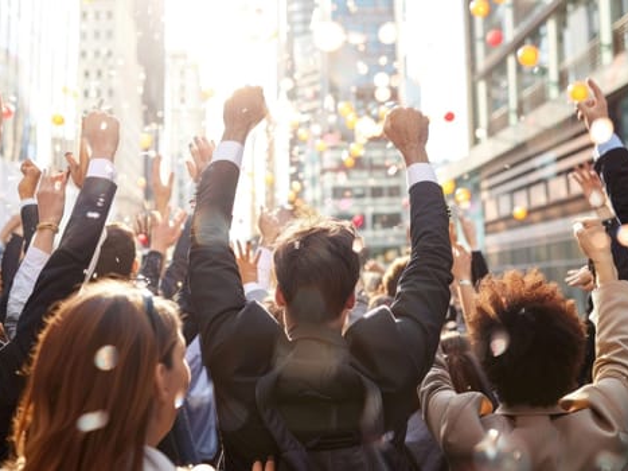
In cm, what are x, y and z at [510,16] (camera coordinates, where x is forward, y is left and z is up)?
(2438, -622, 694)

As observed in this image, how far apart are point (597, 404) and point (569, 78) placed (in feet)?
62.8

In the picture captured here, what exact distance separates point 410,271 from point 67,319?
980mm

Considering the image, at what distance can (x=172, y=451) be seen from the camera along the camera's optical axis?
3.28 m

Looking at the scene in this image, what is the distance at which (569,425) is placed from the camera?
6.50 feet

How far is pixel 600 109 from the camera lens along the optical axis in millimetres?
2574

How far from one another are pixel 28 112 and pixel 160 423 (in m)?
30.1

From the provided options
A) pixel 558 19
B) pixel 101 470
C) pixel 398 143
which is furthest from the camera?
pixel 558 19

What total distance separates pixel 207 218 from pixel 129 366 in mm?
694

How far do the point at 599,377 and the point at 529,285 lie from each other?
0.31 m

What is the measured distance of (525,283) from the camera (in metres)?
2.23

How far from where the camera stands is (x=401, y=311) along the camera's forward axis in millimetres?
2002

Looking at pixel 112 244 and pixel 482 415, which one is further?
pixel 112 244

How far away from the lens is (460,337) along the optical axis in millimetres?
2861

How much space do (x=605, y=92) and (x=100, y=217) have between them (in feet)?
52.2

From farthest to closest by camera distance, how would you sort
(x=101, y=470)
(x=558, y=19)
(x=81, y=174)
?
1. (x=558, y=19)
2. (x=81, y=174)
3. (x=101, y=470)

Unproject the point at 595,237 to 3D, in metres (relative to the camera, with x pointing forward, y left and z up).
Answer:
(2.31, -0.84, -0.01)

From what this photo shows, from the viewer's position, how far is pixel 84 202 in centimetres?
228

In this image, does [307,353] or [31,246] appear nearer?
[307,353]

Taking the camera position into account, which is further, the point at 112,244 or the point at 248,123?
the point at 112,244

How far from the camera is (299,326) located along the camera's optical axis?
6.44 feet

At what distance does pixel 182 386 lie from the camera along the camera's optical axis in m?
1.54

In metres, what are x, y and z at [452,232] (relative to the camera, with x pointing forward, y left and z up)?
(3.26, -0.59, 0.01)
